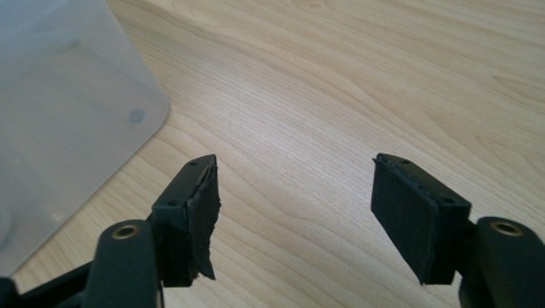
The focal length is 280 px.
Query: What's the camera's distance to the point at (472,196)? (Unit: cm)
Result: Maybe 16.2 cm.
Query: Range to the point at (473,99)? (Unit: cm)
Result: Roughly 19.3 cm.
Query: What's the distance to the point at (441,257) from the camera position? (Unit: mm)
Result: The camera is 70 mm from the point at (441,257).
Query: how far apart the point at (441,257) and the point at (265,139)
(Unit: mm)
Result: About 140 mm.
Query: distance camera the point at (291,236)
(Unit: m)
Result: Close to 0.164 m.
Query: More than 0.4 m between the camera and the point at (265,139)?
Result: nope
